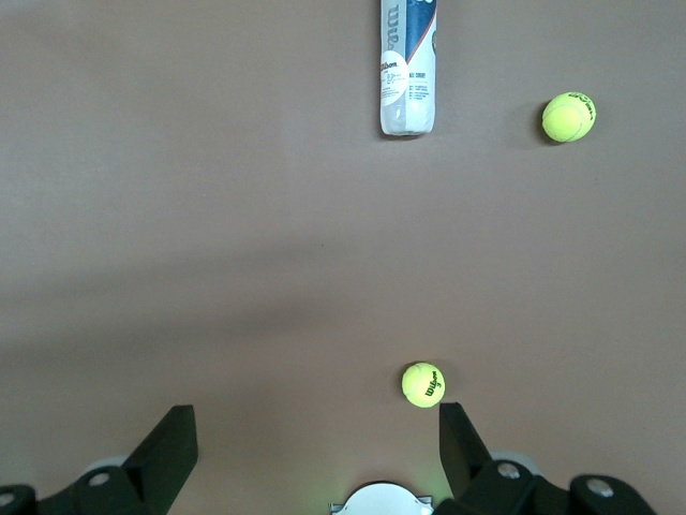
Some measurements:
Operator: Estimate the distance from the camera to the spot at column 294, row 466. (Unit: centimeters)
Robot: 73.6 cm
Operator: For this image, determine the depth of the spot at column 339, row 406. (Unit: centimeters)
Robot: 71.1 cm
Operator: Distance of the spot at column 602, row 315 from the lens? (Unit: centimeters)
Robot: 67.4 cm
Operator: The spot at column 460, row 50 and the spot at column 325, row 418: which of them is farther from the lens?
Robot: The spot at column 325, row 418
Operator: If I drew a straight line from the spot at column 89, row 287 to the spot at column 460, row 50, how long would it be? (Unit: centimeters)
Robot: 68.3 cm
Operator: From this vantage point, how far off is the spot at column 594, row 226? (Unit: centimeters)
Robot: 64.4 cm
